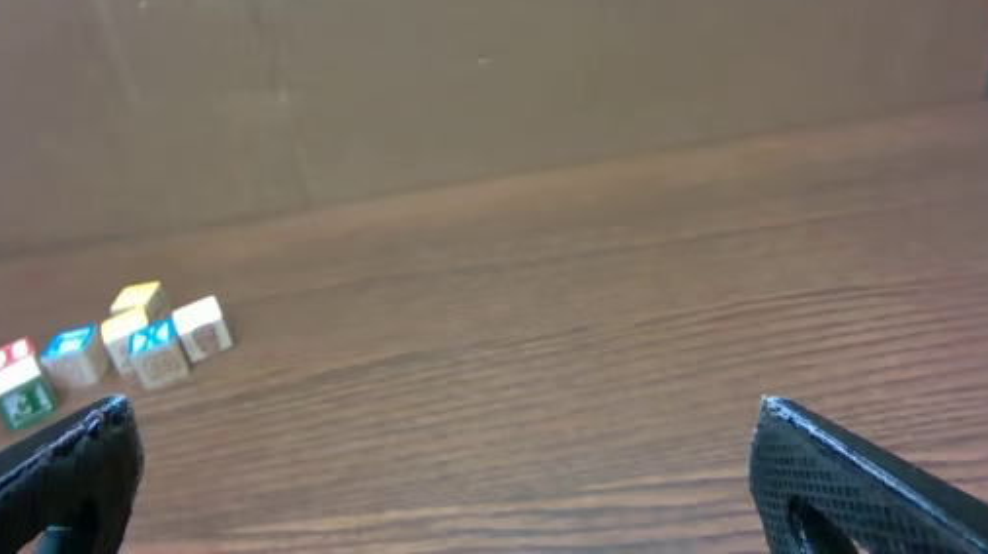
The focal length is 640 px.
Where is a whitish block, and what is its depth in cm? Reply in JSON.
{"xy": [77, 357], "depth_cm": 42.8}
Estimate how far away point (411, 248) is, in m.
0.537
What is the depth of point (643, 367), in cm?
36.1
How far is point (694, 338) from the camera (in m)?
0.375
